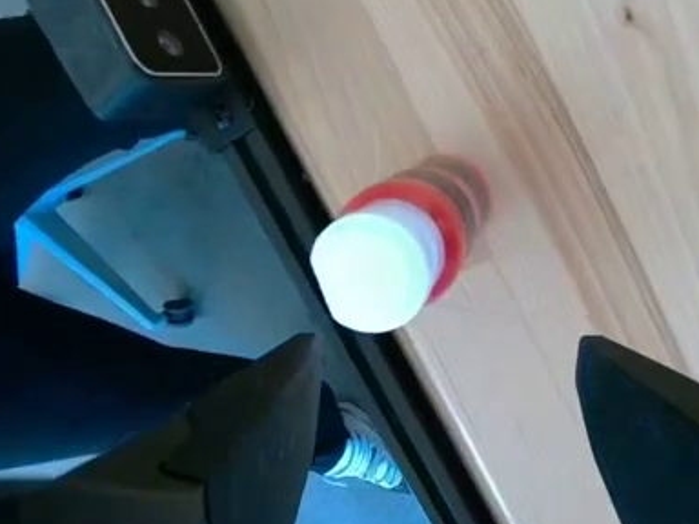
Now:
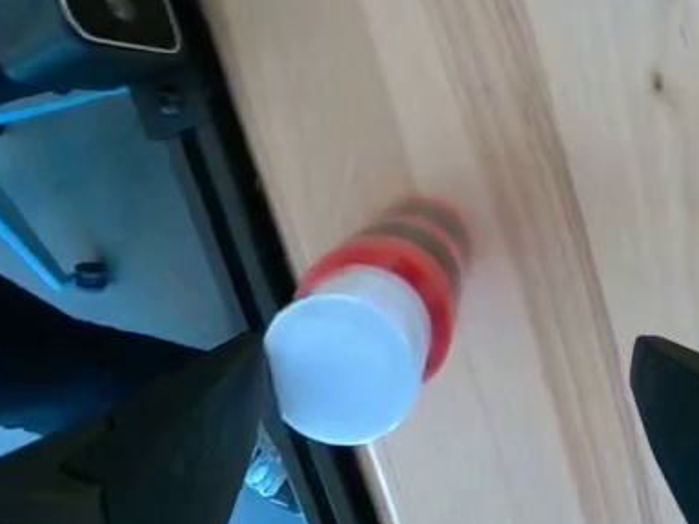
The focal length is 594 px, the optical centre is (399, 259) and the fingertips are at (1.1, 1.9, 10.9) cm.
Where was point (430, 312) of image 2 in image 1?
[444, 236]
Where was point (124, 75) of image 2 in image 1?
[185, 101]
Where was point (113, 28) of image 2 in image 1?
[169, 62]
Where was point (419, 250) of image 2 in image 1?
[436, 190]
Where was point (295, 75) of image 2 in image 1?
[318, 73]
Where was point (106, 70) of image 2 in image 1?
[170, 98]
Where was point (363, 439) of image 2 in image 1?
[398, 326]
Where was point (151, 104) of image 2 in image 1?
[209, 122]
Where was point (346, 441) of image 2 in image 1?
[383, 328]
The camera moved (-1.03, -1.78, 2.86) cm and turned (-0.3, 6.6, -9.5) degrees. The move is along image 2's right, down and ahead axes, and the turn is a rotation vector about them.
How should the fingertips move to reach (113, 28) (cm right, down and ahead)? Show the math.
Match in image 1: (169, 62)
Lens distortion: small
Corrected for the turn = (169, 62) rotated by (0.3, -6.6, 9.5) degrees = (125, 6)
Disparity in y = 6 - 28 = -22 px
Pixels from centre = 6 - 259 = -253 px
Depth = (focal length · move down - pixels from centre · move ahead) / disparity = (594 · (-1.78) - (-253) · 2.86) / (-22) = (-1057.32 - (-723.58)) / (-22) = -333.74 / (-22) = 15.2 cm
Right of the camera = (x - centre x) · depth / focal length = (113 - 399) · 15.2 / 594 = -7.3 cm
Down from the camera = (y - centre y) · depth / focal length = (28 - 259) · 15.2 / 594 = -5.9 cm
From the fingertips = (right, down, depth) - fingertips = (-7.3, -5.9, 15.2) - (1.1, 1.9, 10.9) = (-8.4, -7.8, 4.3) cm
Between the fingers? no
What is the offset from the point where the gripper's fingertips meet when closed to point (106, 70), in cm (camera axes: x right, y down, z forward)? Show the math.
Match in image 1: (170, 98)
Lens distortion: small
Corrected for the turn = (170, 98) rotated by (0.3, -6.6, 9.5) degrees = (120, 43)
Disparity in y = 43 - 70 = -27 px
Pixels from centre = 43 - 259 = -216 px
Depth = (focal length · move down - pixels from centre · move ahead) / disparity = (594 · (-1.78) - (-216) · 2.86) / (-27) = (-1057.32 - (-617.76)) / (-27) = -439.56 / (-27) = 16.3 cm
Right of the camera = (x - centre x) · depth / focal length = (106 - 399) · 16.3 / 594 = -8.0 cm
Down from the camera = (y - centre y) · depth / focal length = (70 - 259) · 16.3 / 594 = -5.2 cm
From the fingertips = (right, down, depth) - fingertips = (-8.0, -5.2, 16.3) - (1.1, 1.9, 10.9) = (-9.1, -7.1, 5.4) cm
Between the fingers? no
